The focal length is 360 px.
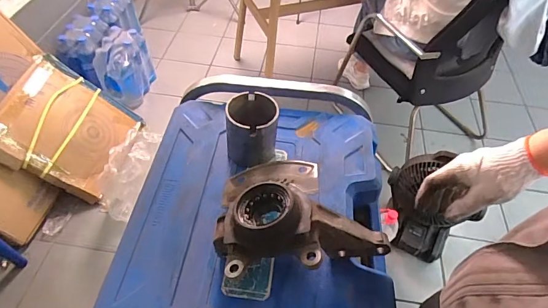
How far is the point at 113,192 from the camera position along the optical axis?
1.416m

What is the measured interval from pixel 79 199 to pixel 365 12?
1.692 meters

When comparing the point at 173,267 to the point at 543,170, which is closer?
the point at 543,170

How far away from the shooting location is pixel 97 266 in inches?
57.01

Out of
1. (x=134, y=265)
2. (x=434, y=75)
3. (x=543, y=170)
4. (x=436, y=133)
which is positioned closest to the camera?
(x=543, y=170)

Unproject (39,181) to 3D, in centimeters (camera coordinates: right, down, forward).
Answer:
(-97.1, 11.6, 150.7)

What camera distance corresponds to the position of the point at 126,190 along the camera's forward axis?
1.417m

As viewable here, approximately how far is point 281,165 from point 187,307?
0.784 ft

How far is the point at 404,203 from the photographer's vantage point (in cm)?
140.0

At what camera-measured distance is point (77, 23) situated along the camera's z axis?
7.074 feet

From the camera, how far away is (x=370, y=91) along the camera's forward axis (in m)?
2.185

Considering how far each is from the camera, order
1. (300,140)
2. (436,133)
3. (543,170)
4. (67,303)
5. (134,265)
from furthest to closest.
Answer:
1. (436,133)
2. (67,303)
3. (300,140)
4. (134,265)
5. (543,170)

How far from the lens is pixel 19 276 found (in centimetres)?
138.7

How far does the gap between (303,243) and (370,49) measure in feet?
4.754

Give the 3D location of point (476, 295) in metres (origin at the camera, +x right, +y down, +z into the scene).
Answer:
(0.170, 0.119, 0.306)

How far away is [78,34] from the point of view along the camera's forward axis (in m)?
2.078

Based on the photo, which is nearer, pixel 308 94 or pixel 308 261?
pixel 308 261

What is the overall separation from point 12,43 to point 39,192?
679 mm

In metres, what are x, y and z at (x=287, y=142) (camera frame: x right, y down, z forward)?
(0.026, -0.023, 0.693)

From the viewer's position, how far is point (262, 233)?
17.91 inches

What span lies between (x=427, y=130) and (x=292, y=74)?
2.944ft

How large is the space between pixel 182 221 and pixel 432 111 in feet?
5.592
